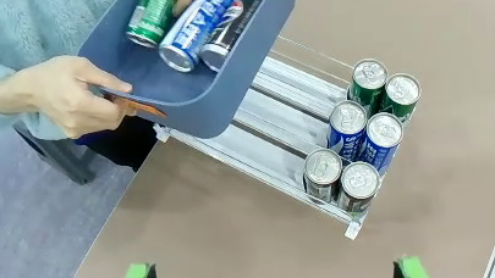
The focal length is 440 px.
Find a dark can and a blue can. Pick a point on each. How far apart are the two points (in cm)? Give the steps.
Dark can: pixel (221, 34), depth: about 53.3 cm
Blue can: pixel (190, 34), depth: about 52.2 cm
Difference across the image: about 3.8 cm
Depth difference = 53.3 - 52.2 = 1.1 cm
Total distance = sqrt(difference across the image^2 + depth difference^2) = sqrt(3.8^2 + 1.1^2) = 4.0 cm
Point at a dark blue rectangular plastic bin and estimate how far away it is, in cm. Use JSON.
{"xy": [197, 101], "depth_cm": 45.2}
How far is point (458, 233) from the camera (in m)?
0.659
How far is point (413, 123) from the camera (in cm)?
73.9
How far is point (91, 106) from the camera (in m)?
0.447
